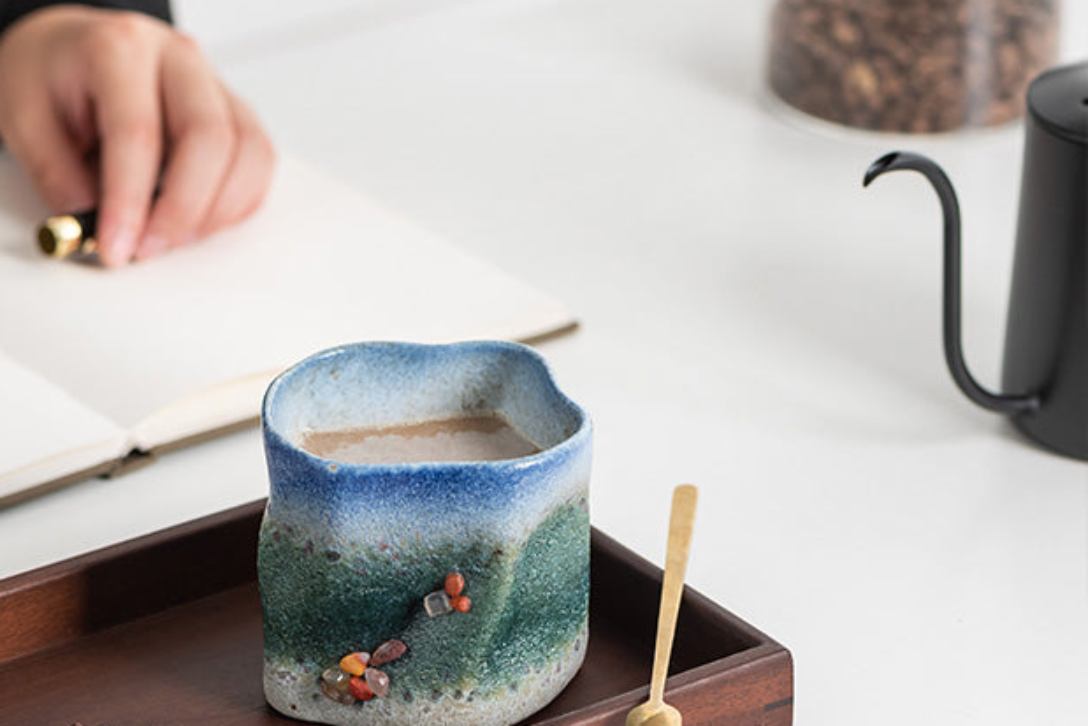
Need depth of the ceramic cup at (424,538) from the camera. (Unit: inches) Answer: Approximately 36.9 inches
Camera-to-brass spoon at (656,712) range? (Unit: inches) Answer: Approximately 37.3 inches
